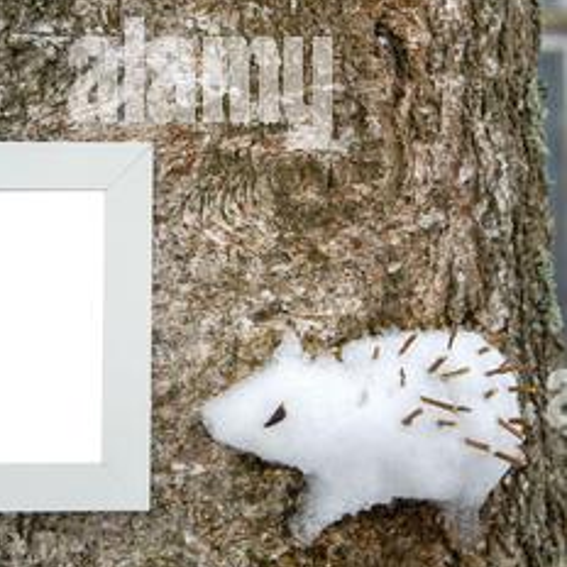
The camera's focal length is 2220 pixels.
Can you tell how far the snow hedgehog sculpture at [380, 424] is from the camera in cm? 121 cm
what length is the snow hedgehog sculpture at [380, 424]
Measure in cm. 17 cm
